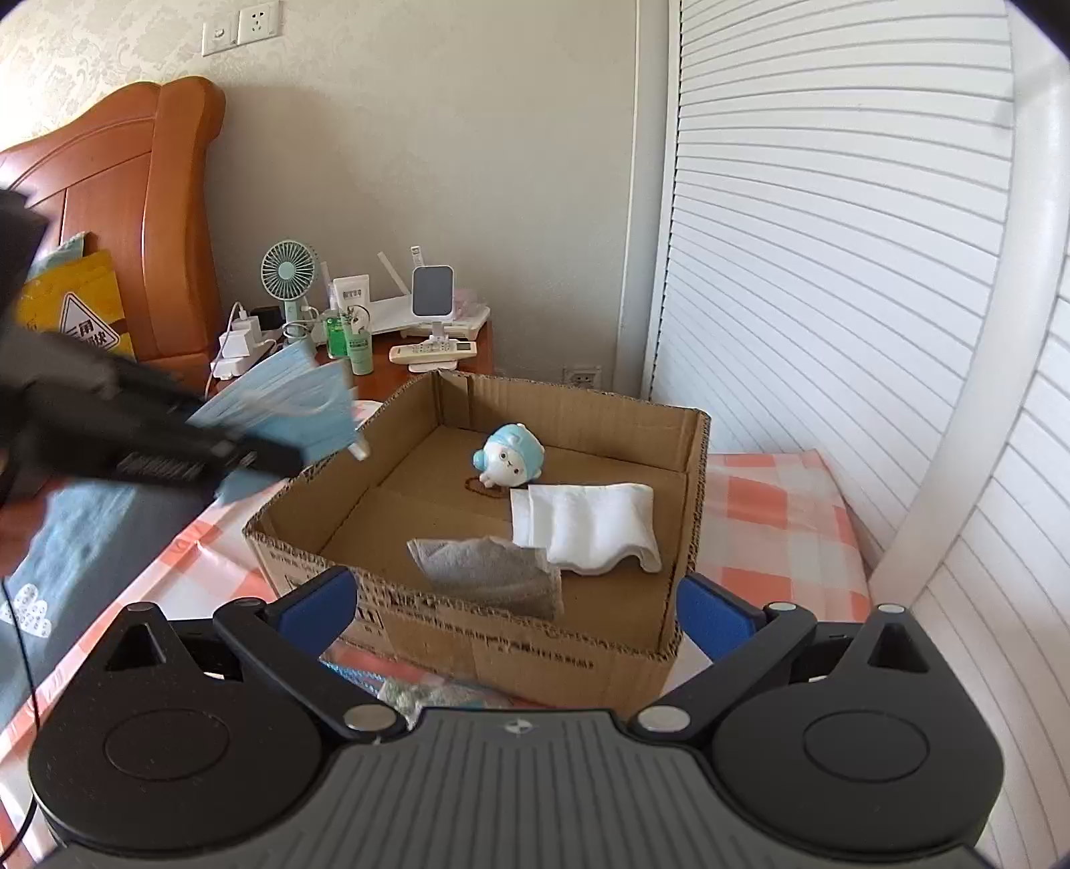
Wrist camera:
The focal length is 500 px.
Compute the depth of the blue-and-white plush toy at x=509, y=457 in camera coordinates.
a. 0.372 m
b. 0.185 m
a
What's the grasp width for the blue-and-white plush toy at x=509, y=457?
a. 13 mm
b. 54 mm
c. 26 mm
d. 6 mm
b
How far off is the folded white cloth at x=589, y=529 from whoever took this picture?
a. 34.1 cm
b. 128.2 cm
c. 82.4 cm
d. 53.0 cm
a
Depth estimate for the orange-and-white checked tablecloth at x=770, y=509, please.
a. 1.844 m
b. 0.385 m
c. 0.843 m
b
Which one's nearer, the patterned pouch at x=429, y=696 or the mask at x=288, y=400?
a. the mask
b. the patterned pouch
a
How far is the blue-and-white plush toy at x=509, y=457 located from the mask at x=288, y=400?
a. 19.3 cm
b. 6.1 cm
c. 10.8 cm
a
